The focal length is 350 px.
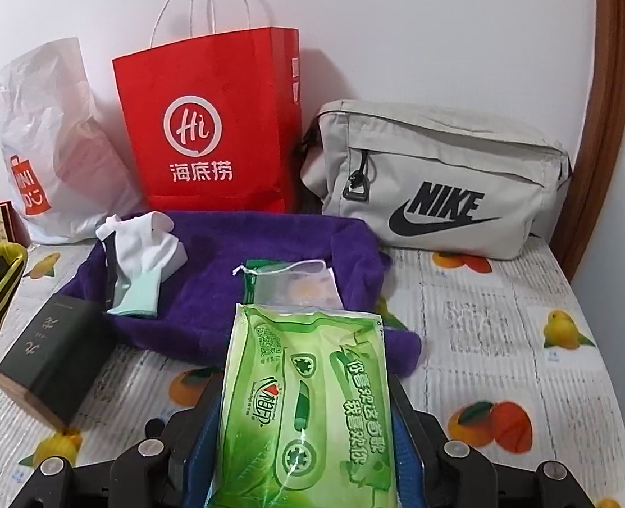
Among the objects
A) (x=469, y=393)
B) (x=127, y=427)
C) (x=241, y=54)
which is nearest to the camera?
(x=127, y=427)

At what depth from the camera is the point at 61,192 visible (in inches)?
15.51

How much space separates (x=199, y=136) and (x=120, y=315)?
0.240 meters

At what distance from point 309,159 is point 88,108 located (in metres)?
0.343

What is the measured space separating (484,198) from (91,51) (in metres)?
0.673

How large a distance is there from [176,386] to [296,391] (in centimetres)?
23.3

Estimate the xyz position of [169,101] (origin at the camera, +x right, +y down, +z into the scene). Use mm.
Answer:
(-180, -200, 388)

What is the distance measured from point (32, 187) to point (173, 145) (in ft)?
0.763

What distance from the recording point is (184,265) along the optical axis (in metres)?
0.411

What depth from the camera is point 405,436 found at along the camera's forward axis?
0.260 ft

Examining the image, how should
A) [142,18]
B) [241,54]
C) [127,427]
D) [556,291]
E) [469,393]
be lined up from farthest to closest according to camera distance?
[142,18] → [556,291] → [241,54] → [469,393] → [127,427]

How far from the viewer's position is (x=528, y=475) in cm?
6.0

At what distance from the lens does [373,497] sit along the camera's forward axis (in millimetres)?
70

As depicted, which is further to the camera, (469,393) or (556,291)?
(556,291)

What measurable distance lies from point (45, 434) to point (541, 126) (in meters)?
0.768

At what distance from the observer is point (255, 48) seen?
342 millimetres

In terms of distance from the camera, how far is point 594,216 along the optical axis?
45.3 centimetres

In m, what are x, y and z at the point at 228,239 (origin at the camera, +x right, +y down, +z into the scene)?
(-0.110, -0.020, 0.450)

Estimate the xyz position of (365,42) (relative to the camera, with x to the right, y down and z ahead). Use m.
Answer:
(0.077, -0.308, 0.431)

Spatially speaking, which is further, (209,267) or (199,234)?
(199,234)

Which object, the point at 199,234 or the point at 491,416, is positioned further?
the point at 199,234

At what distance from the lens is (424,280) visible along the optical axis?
0.394 m

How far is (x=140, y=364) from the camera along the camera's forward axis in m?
0.295
